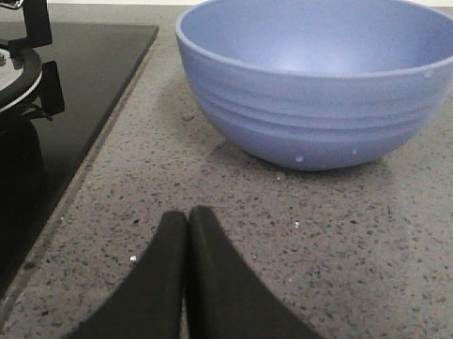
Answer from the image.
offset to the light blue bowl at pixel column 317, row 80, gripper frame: 2.0 in right, 0.8 in up, 3.0 in forward
